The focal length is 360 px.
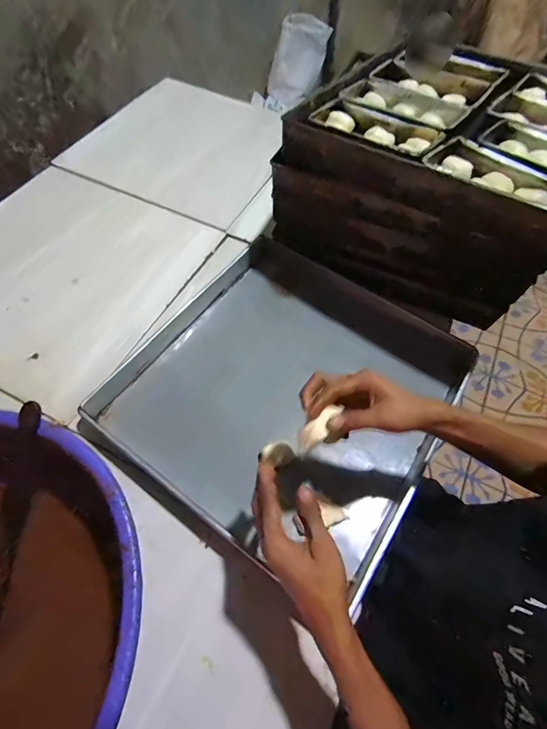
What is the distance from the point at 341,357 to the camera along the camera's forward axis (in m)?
0.610

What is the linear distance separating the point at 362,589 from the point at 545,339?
193.7cm

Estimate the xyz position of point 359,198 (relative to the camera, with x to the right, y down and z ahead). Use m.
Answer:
(0.131, -0.253, 0.546)

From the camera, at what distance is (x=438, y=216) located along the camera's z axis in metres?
0.496

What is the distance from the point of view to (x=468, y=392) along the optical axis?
1.601m

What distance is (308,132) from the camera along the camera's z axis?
1.673ft

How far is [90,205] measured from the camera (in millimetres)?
851

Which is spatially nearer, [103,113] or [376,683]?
[376,683]

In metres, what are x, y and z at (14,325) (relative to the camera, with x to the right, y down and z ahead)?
(-0.497, -0.075, 0.687)

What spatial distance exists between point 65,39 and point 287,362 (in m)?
1.415

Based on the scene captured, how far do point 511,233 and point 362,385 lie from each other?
0.967ft

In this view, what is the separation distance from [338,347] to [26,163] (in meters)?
1.287

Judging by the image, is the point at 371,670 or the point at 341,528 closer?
the point at 371,670

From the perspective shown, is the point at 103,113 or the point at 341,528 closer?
the point at 341,528

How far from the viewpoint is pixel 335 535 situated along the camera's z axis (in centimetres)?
47.7

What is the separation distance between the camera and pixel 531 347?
1.799m

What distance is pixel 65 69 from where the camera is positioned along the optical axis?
1.218m

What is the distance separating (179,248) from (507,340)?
166.9 cm

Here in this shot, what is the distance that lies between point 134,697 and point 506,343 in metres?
1.947

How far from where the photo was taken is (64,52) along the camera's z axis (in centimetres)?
119.6

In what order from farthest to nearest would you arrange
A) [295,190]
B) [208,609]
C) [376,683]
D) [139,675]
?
1. [295,190]
2. [208,609]
3. [139,675]
4. [376,683]

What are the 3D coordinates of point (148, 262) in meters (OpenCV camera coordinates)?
(-0.300, -0.246, 0.863)

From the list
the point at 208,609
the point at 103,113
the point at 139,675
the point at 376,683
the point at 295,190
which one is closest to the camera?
the point at 376,683
